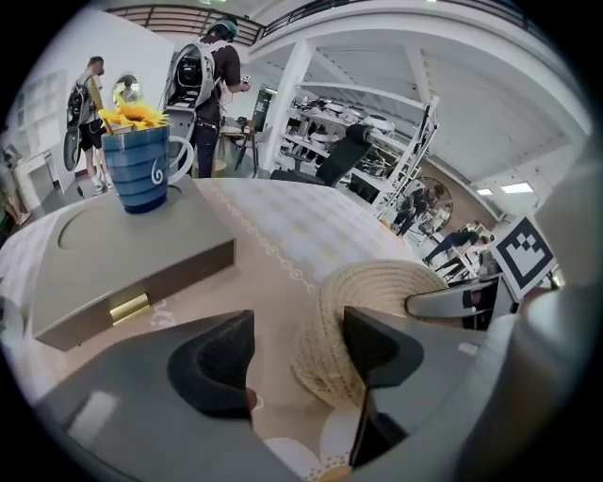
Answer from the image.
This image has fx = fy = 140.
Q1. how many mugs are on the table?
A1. There is one mug on the table.

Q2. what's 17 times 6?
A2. 17 times 6 is 102.

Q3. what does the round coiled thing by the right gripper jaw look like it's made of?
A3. It looks like woven straw or a similar natural fiber.

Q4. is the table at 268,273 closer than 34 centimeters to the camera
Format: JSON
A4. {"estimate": true}

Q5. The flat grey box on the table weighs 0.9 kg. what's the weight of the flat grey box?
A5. 0.9 kg

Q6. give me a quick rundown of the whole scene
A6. A gripper is reaching over a table covered with a patterned cloth, with a blue striped mug, a flat grey box and a round woven item on it. Behind it is a big white room with cluttered shelving and several people, some wearing backpacks. A black and white square marker is visible on the right.

